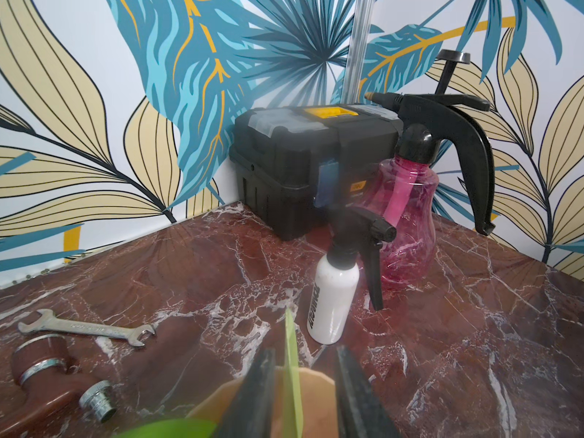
Query: What is the remaining forward travel for the fingers to reach the white spray bottle @ (361, 229)? Use a full sentence.
Result: In the gripper's forward direction, the gap from the tips to the white spray bottle @ (361, 229) measures 12.3 centimetres.
Query: Tool tip moves 20 centimetres along its heading. Still short of the black-and-yellow toolbox @ (307, 154) afterwards?
Result: yes
Query: Relative to where the hand is now, is the white spray bottle @ (361, 229) left or right? Use a full sentence.
Result: In the photo, the white spray bottle @ (361, 229) is found to the right of the gripper.
